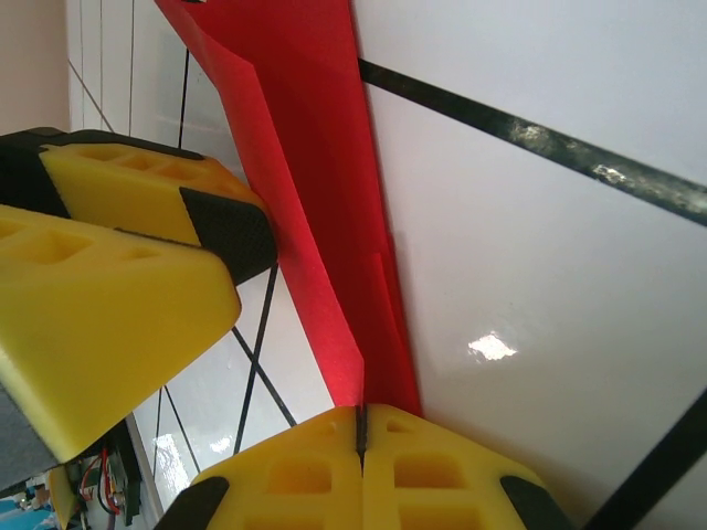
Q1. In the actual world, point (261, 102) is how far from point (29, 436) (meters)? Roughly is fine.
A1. 0.08 m

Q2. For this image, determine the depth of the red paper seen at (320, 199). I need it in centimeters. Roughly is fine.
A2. 9 cm

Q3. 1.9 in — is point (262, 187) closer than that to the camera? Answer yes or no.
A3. No

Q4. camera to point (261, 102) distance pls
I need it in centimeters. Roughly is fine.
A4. 9 cm

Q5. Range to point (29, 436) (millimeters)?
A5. 73 mm

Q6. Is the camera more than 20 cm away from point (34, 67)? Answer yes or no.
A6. Yes

